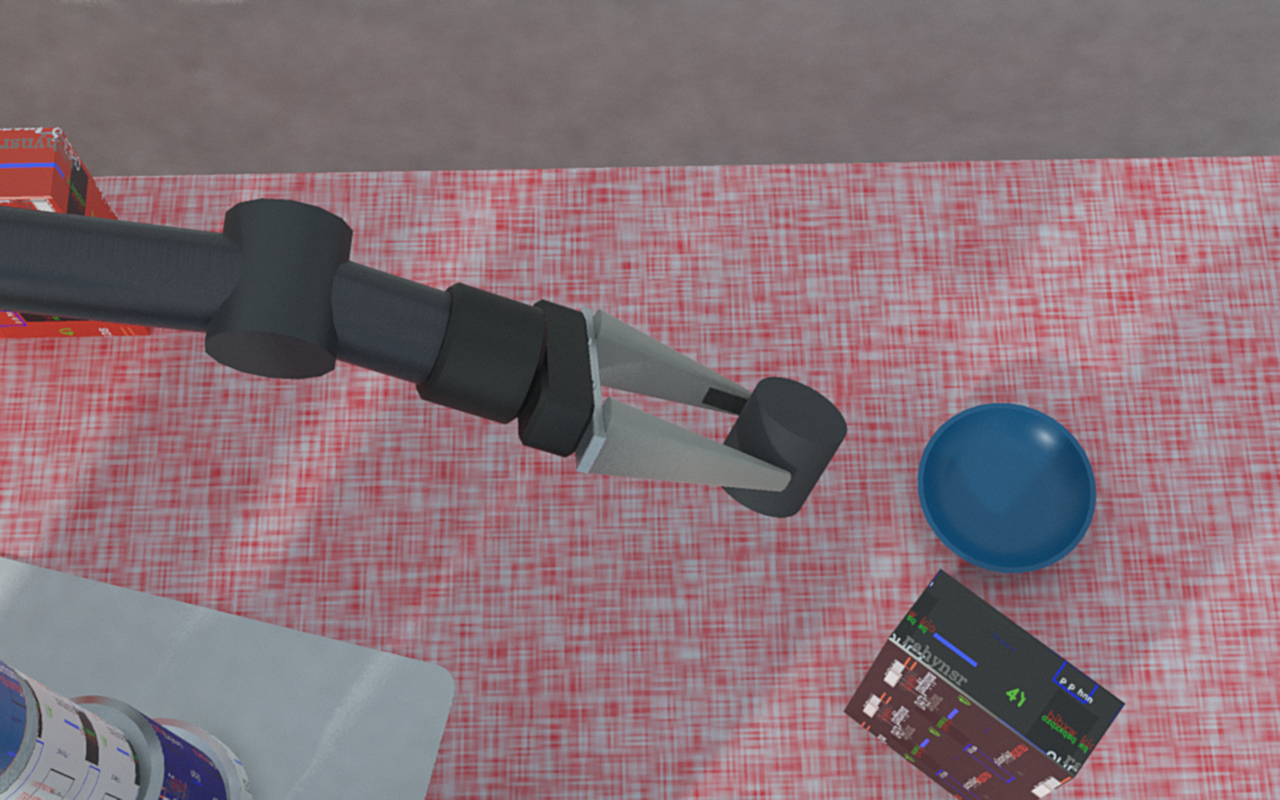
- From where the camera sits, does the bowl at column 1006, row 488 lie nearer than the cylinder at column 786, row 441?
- nope
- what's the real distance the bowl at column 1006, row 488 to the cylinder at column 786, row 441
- 17.8 cm
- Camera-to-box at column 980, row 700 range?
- 69.6 cm
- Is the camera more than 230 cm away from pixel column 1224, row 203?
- nope
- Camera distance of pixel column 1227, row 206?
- 96.6 cm
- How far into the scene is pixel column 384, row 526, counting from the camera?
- 90.3 cm
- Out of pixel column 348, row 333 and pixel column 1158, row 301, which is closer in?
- pixel column 348, row 333
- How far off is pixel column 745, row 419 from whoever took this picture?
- 79.7 cm
